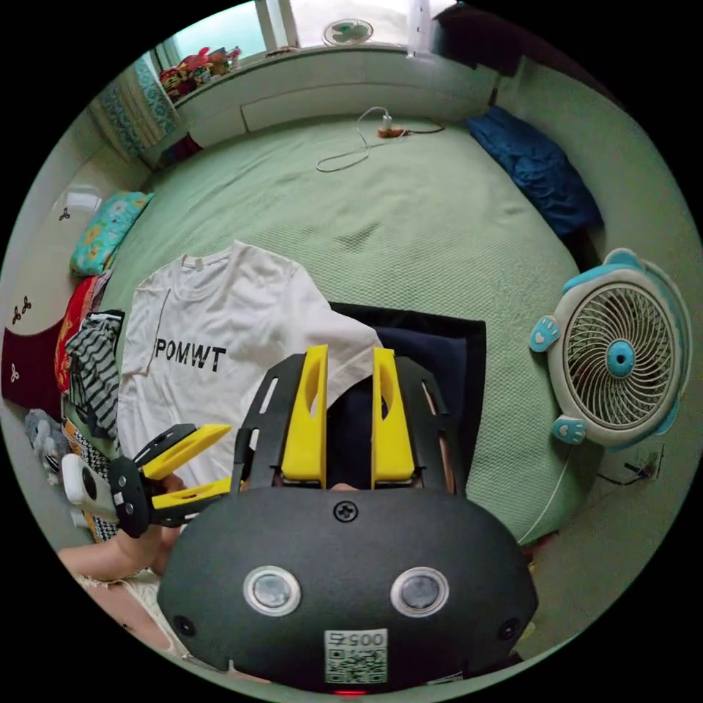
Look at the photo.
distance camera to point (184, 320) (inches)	12.5
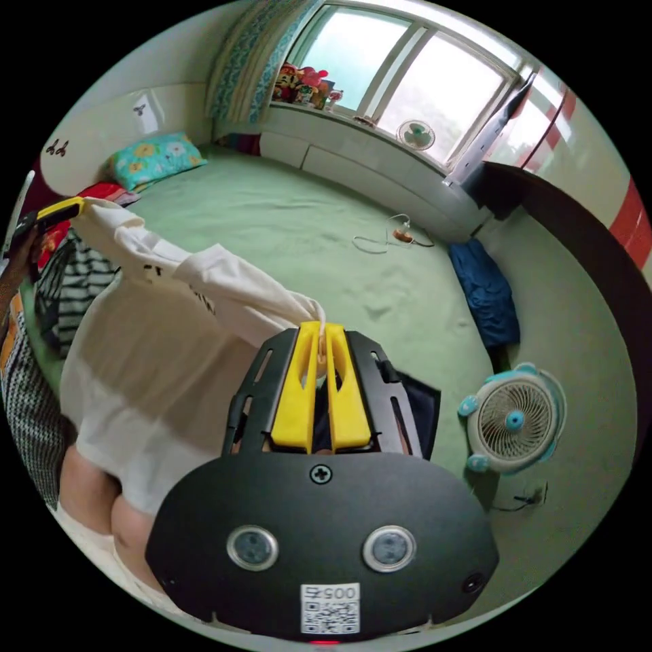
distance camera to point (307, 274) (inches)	18.5
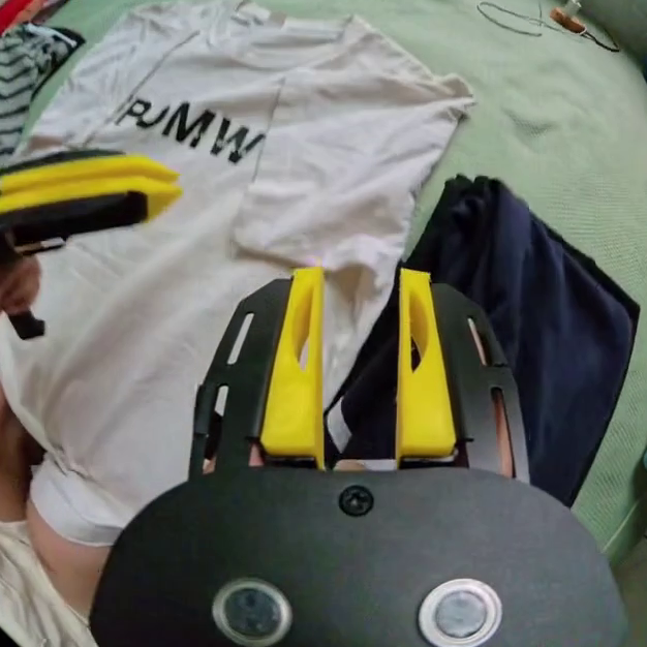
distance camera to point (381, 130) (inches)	8.7
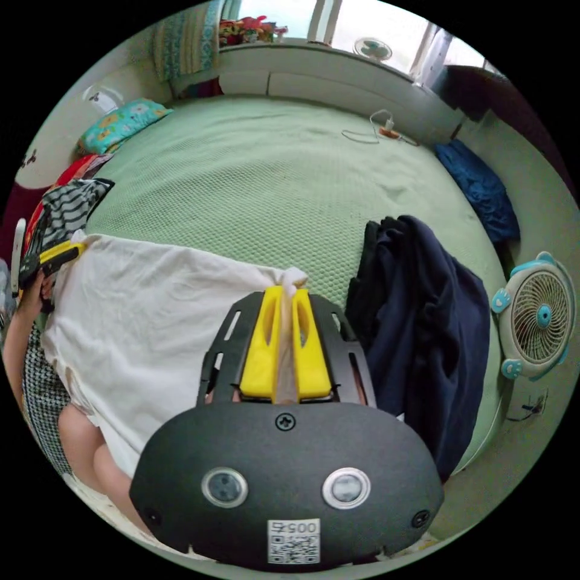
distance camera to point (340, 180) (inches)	10.3
